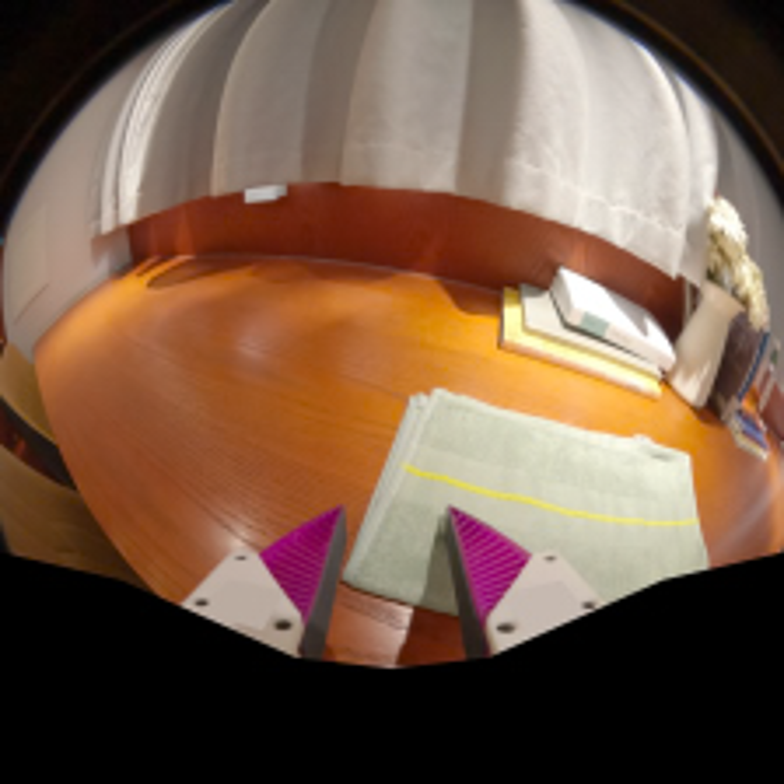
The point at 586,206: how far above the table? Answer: 21 cm
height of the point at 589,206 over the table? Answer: 22 cm
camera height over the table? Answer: 20 cm
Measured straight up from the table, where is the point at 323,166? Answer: 21 cm
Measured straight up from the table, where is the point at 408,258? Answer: 3 cm
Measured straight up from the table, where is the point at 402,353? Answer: 0 cm
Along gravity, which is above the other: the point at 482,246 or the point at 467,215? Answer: the point at 467,215
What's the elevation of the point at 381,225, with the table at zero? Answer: 9 cm
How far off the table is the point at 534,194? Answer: 20 cm
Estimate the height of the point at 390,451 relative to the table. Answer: 0 cm
